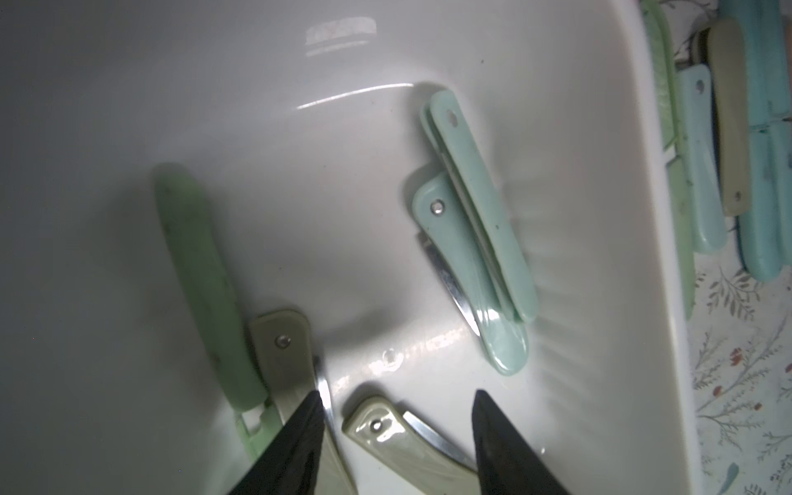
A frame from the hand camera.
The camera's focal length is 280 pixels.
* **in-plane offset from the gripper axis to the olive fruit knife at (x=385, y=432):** Left: 0.2 inches; down: 1.7 inches.
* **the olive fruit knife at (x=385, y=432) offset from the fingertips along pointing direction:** 0.7 inches.
